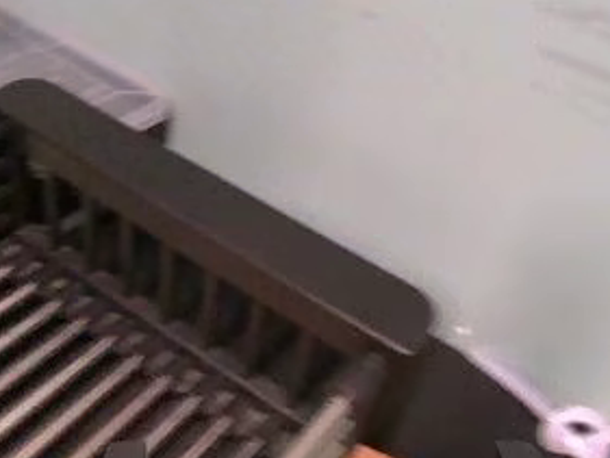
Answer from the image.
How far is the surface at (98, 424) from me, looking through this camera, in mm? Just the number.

346

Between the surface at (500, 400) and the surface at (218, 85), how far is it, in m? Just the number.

0.203

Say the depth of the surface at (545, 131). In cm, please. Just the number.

32.6

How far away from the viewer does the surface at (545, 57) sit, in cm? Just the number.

31.1

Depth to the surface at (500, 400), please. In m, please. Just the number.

0.387

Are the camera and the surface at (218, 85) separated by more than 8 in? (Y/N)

Y

